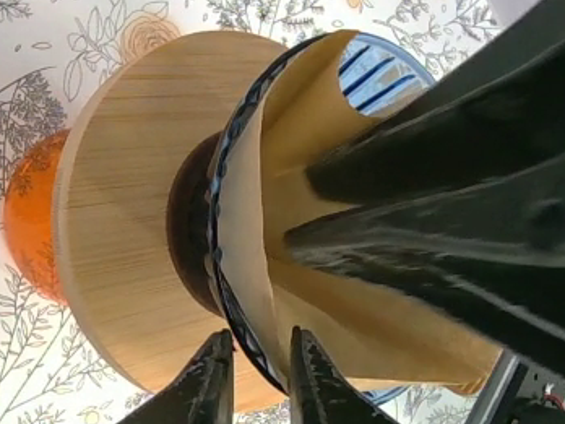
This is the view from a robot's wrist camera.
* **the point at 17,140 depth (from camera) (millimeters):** 295
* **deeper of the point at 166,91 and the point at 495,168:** point at 166,91
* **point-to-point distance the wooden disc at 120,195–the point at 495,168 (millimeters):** 97
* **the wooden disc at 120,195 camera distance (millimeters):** 174
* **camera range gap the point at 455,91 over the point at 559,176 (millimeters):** 33
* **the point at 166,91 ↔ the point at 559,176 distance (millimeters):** 120
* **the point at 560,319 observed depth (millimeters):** 124
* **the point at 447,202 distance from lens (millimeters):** 118
